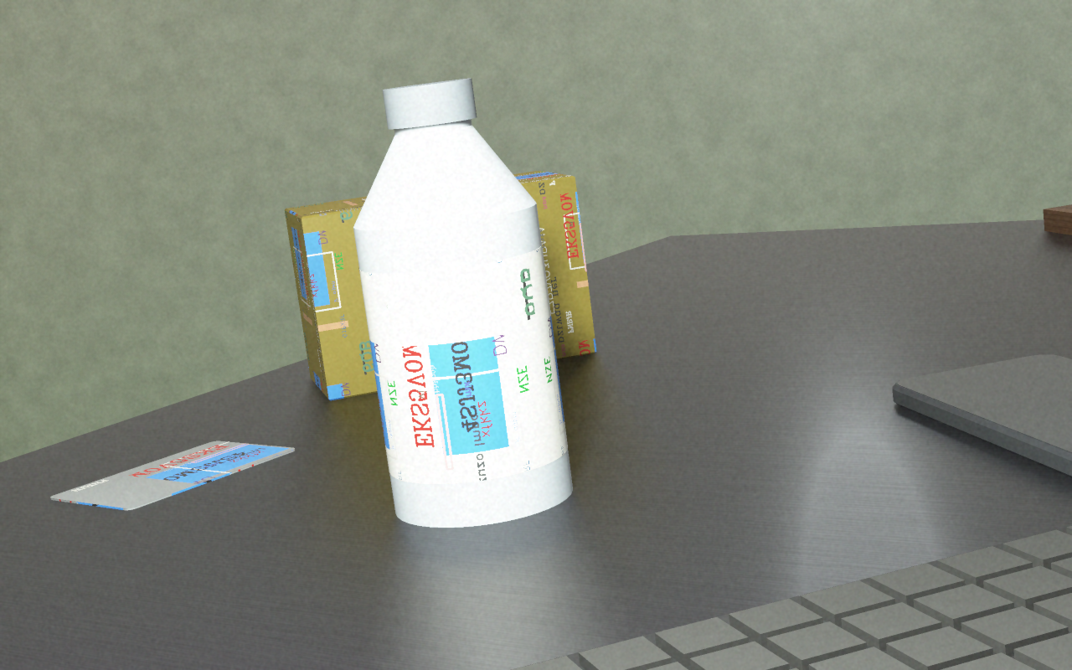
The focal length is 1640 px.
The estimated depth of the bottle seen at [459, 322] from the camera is 20.8 inches.
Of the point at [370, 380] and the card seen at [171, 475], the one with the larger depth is the point at [370, 380].
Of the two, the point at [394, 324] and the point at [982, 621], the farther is the point at [394, 324].
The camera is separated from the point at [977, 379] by 24.3 inches.
